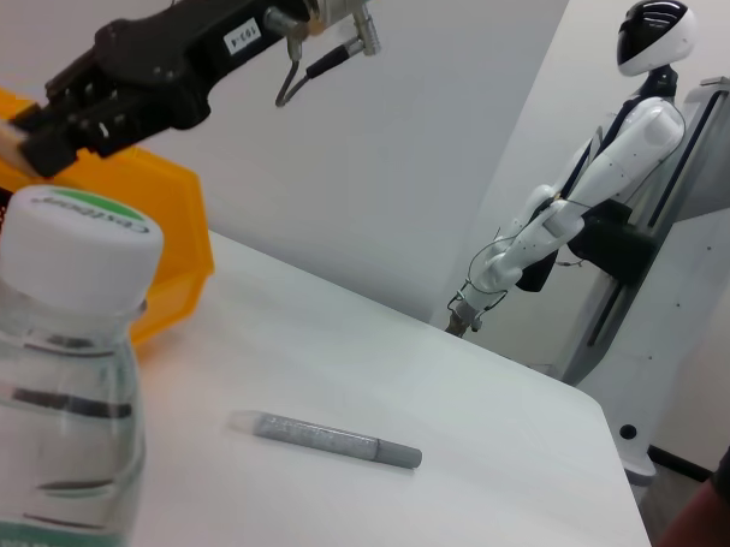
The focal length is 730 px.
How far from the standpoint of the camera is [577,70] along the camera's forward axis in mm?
2532

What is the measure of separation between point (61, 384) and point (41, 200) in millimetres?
39

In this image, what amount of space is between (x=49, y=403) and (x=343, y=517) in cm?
27.9

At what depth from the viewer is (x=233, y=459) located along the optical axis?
419mm

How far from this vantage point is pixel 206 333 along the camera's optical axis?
1.867 feet

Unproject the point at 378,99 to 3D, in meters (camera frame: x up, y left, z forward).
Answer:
(0.195, -0.015, 0.820)

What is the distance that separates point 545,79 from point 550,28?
6.179 feet

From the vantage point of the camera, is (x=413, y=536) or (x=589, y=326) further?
(x=589, y=326)

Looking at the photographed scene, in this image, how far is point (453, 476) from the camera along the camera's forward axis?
0.503 metres

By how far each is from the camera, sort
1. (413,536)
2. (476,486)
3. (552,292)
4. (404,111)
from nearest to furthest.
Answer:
(413,536), (476,486), (404,111), (552,292)

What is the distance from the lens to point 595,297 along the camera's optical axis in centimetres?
214.9

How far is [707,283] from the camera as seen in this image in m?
1.979

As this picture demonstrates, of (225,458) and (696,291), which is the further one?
(696,291)

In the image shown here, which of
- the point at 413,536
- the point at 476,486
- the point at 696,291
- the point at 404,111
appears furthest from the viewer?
the point at 696,291

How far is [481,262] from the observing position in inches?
82.53

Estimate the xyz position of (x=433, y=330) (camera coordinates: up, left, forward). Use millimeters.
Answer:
(-63, -76, 810)

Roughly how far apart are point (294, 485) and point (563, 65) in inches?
94.21

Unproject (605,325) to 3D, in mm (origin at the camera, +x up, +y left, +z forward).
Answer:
(-145, -672, 2071)

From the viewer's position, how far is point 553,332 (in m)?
2.618

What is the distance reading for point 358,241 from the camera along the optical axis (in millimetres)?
868

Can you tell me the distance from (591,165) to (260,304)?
1.418m

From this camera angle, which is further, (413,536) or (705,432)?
(705,432)

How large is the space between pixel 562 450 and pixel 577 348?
5.245 ft
